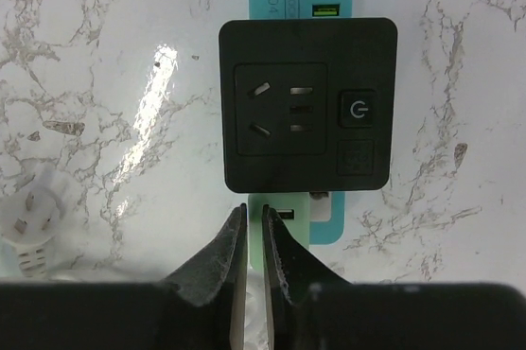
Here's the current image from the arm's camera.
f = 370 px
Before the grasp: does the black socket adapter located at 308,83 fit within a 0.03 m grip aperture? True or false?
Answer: False
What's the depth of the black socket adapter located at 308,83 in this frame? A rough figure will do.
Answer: 0.12 m
